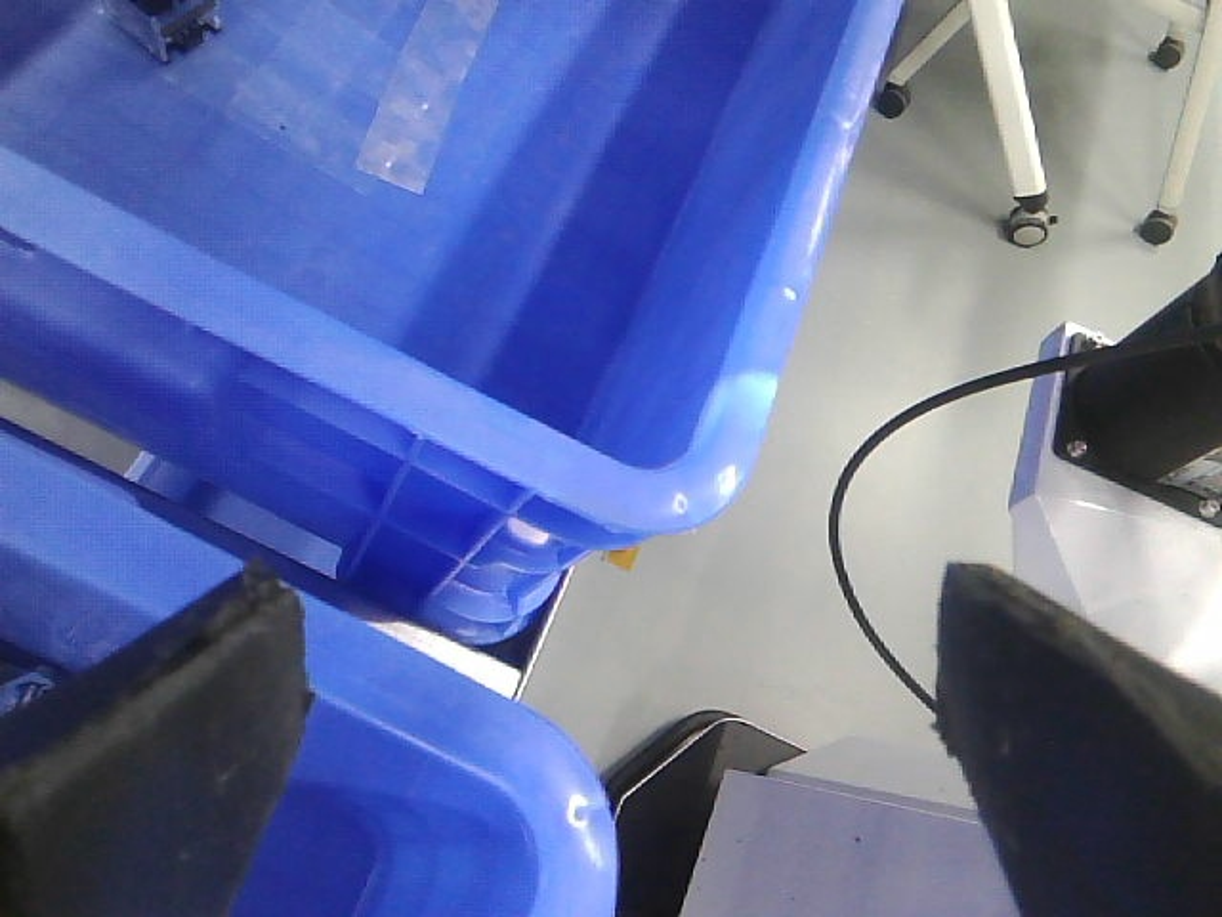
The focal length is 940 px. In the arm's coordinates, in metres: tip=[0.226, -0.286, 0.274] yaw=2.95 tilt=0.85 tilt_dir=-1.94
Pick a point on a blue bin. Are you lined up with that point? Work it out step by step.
Blue bin: at (489, 377)
Going straight down, the gripper lands at: (524, 762)
Offset right in the picture: about -0.001 m
Offset up in the picture: about 0.165 m
Picture right, in the arm's axes = (cos(yaw), sin(yaw)) = (cos(2.95), sin(2.95)) = (-0.982, 0.190)
Picture up, in the arm's axes = (-sin(yaw), cos(yaw)) = (-0.190, -0.982)
Move = offset right * picture right + offset up * picture up = -0.001 * (-0.982, 0.190) + 0.165 * (-0.190, -0.982) = (-0.030, -0.162) m
Goal = tip + move = (0.226, -0.286) + (-0.030, -0.162) = (0.196, -0.448) m
Length of the move = sqrt((-0.030)^2 + (-0.162)^2) = 0.165 m
Lined up (within 0.02 m)? 0.165 >= 0.02, so no
